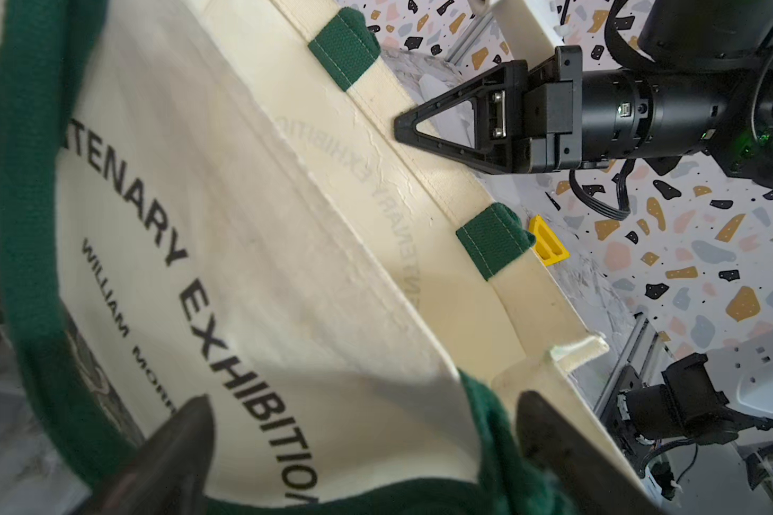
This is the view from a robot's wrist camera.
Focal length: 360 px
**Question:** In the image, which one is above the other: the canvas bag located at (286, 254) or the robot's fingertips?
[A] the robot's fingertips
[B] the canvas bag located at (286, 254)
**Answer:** B

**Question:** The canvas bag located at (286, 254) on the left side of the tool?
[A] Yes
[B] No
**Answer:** A

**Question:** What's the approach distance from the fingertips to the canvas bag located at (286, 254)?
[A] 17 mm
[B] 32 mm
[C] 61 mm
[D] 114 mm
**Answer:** A

